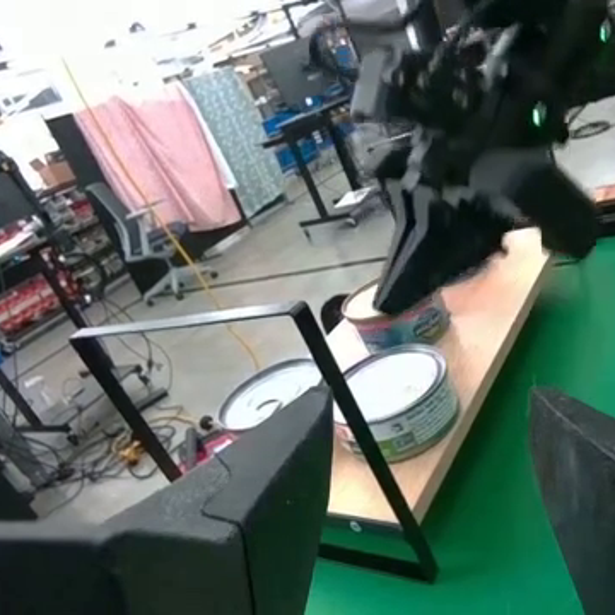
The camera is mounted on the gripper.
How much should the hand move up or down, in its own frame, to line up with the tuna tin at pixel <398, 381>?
Down by 0.108 meters.
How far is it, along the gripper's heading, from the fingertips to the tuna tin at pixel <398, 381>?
~0.223 meters.
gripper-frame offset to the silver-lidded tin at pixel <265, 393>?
Left by 0.099 meters; down by 0.144 meters; forward by 0.273 meters.
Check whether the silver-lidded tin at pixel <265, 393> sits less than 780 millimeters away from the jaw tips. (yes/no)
Yes.
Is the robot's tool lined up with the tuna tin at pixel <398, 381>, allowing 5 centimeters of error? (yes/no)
No.
